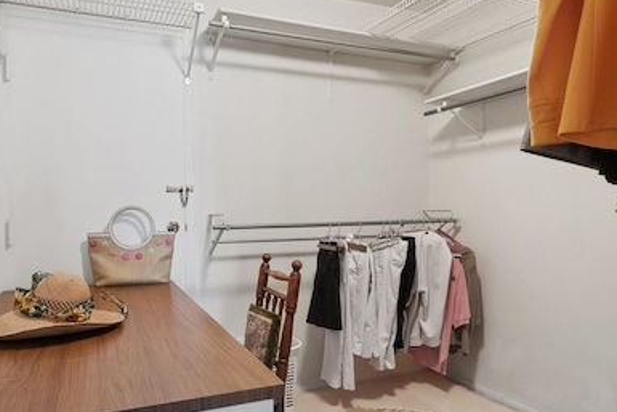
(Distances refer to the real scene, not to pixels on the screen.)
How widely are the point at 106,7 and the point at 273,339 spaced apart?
71.3 inches

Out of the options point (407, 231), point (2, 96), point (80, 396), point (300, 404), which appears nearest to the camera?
point (80, 396)

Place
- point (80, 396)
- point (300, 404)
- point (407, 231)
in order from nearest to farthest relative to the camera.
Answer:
point (80, 396) → point (300, 404) → point (407, 231)

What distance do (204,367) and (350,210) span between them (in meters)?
1.97

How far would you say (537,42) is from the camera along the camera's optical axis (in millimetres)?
731

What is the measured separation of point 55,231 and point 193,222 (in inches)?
27.4

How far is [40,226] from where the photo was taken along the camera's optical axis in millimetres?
2054

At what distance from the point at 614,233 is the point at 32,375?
241 cm

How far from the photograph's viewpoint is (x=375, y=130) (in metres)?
3.01

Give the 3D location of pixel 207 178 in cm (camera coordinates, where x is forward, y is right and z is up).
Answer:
(246, -59, 16)

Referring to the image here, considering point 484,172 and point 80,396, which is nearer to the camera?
point 80,396

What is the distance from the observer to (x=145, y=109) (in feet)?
7.51

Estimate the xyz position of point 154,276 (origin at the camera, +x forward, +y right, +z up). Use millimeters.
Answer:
(2119, -765, -345)

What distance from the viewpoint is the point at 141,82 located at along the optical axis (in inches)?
89.6

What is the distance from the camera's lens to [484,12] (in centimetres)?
250

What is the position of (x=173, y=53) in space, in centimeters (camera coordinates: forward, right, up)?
(235, -75, 85)

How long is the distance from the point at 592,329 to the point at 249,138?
2026 mm

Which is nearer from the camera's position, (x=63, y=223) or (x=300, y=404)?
(x=63, y=223)

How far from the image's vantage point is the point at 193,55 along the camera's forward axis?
236 centimetres

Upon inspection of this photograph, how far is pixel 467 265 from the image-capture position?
2784 mm

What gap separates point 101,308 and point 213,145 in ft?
3.81

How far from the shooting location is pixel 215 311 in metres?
2.51

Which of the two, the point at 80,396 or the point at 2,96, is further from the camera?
the point at 2,96
